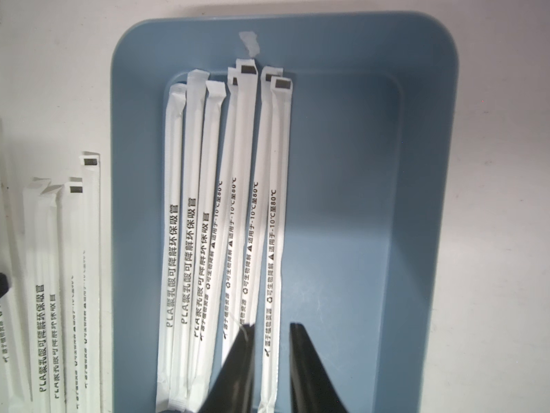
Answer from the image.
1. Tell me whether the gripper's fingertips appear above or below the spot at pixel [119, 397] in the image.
above
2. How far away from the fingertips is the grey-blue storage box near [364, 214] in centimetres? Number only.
10.2
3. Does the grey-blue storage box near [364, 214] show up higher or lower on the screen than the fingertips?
higher
